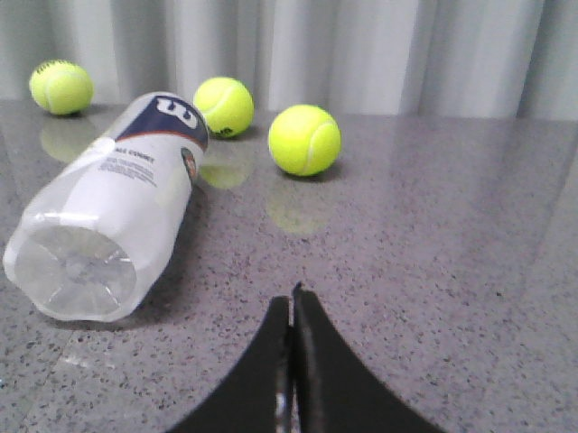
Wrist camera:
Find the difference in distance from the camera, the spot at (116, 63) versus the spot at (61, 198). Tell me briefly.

The spot at (116, 63) is 38.8 cm farther back.

